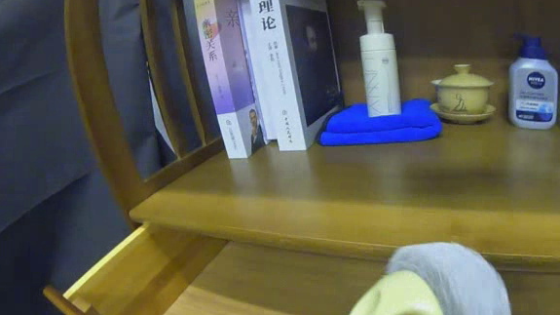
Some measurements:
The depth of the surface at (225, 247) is 39.0 cm.
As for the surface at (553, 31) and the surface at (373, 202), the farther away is the surface at (553, 31).
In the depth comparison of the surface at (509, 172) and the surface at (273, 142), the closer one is the surface at (509, 172).
